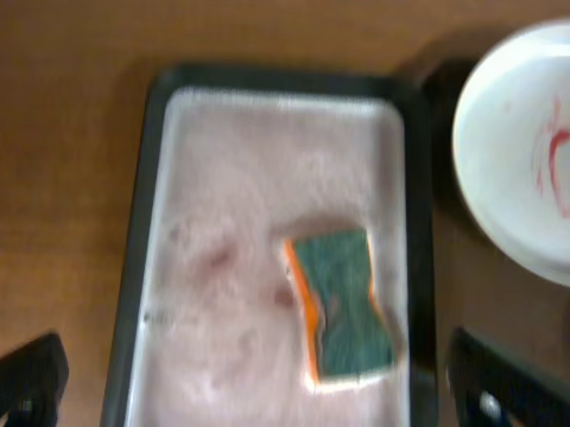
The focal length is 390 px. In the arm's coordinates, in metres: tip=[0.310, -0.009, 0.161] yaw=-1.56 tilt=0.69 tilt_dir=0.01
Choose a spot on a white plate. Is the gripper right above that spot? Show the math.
White plate: at (546, 122)
Going straight down, the gripper lands at: (256, 324)
Offset right in the image ≈ 0.216 m
Offset up in the image ≈ 0.147 m
Image right, in the arm's axes = (cos(yaw), sin(yaw)) = (cos(-1.56), sin(-1.56)) = (0.011, -1.000)
Image up, in the arm's axes = (-sin(yaw), cos(yaw)) = (1.000, 0.011)
Move = offset right × image right + offset up × image up = 0.216 × (0.011, -1.000) + 0.147 × (1.000, 0.011) = (0.149, -0.214) m
New position = tip + move = (0.310, -0.009) + (0.149, -0.214) = (0.459, -0.223) m
Distance to move = √(0.149² + (-0.214)²) = 0.261 m
Lined up (within 0.02 m)? 0.261 ≥ 0.02, so no
